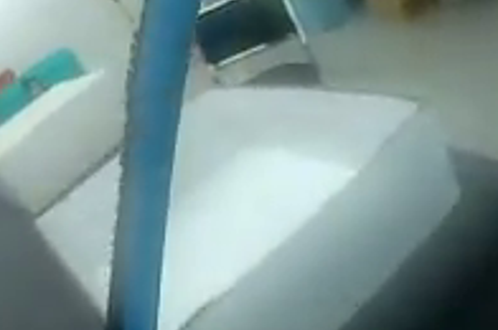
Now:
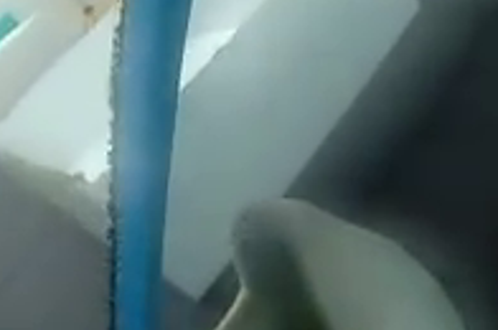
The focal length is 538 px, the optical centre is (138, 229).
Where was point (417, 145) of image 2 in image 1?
out of view
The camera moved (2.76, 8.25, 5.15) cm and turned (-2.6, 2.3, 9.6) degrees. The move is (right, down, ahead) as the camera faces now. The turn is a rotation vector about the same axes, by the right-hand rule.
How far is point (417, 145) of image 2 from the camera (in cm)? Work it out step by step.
Match in image 1: out of view, so can't triangulate
Depth ≈ 27.1 cm
